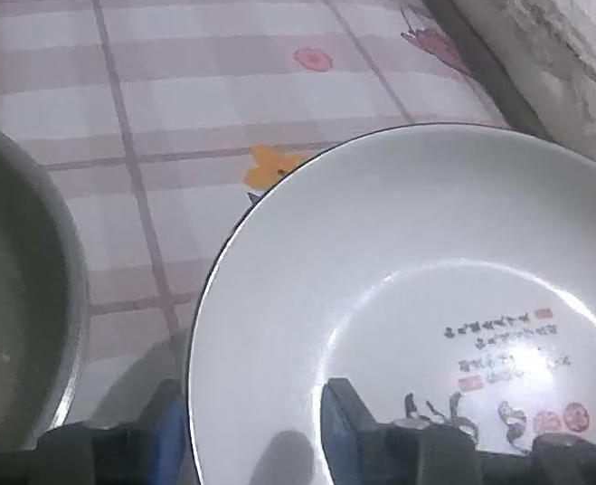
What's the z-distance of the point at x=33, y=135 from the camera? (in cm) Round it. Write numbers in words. twenty-nine centimetres
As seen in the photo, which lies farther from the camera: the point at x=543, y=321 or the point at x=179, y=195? the point at x=179, y=195
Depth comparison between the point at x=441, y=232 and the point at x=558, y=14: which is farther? the point at x=558, y=14
